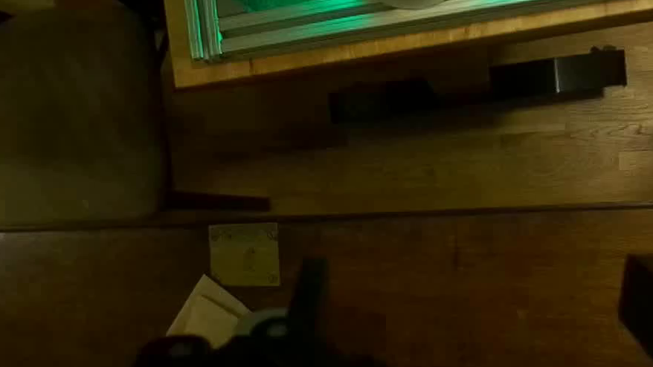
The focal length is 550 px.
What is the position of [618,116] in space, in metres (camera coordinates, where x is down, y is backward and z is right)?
(-0.149, -1.158, 0.643)

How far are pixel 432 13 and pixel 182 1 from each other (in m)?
0.290

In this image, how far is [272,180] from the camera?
1444 mm

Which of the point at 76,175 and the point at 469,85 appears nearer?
the point at 76,175

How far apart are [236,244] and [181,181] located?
39.20 inches

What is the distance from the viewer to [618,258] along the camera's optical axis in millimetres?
466

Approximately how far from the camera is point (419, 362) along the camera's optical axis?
1.718ft

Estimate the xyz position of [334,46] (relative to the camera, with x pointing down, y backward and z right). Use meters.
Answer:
(-0.146, -0.592, 0.009)

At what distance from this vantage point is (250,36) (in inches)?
24.25

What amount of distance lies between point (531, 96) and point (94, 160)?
865 mm

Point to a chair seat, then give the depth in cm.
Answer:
(65, 117), 106.3 cm

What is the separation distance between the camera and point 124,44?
1.024 metres

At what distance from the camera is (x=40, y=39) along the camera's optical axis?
1.087 m

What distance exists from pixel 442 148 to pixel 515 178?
0.606ft

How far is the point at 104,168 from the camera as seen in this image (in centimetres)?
103.0

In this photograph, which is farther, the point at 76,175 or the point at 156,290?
the point at 76,175

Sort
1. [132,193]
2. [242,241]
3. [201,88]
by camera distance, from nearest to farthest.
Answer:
[242,241] → [201,88] → [132,193]

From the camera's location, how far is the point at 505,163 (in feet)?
4.089
